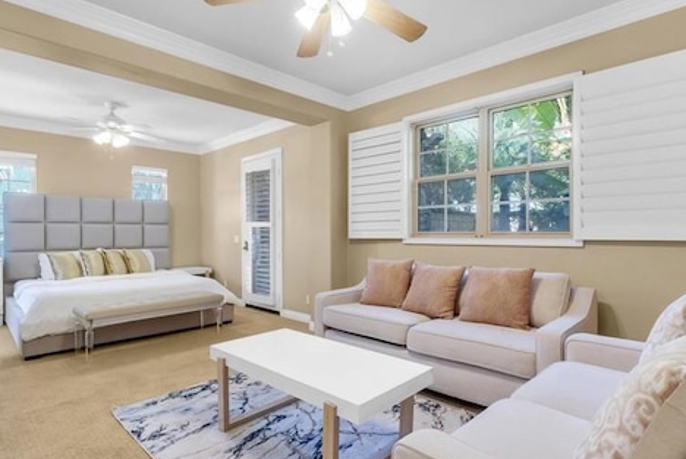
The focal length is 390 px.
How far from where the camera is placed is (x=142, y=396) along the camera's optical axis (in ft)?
8.87

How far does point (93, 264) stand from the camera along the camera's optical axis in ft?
16.2

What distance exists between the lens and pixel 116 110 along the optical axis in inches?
188

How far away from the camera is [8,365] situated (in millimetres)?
3283

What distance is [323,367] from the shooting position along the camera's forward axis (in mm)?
2005

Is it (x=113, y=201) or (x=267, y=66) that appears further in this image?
(x=113, y=201)

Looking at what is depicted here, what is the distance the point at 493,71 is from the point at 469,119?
0.46 m

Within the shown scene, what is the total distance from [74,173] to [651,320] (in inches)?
264

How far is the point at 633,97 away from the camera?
265cm

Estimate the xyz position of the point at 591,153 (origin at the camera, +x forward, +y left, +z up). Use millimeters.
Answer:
(2842, -1790, 549)

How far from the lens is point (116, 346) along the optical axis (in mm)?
3846

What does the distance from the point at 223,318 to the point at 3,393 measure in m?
2.25

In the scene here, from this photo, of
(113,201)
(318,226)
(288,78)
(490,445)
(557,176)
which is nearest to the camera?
(490,445)

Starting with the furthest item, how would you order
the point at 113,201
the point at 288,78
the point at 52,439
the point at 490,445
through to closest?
1. the point at 113,201
2. the point at 288,78
3. the point at 52,439
4. the point at 490,445

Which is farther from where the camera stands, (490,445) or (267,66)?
(267,66)

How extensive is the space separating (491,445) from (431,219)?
2837mm

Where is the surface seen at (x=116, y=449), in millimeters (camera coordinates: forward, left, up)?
(2050, 1212, -1175)

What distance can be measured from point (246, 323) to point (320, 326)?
1.60m

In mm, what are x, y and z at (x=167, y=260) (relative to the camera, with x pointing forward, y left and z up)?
(6299, 2871, -505)

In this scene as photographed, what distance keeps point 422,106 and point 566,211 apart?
165 centimetres

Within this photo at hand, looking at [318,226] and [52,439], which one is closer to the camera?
[52,439]

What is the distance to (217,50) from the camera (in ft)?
10.8

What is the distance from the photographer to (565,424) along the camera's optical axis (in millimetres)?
1417
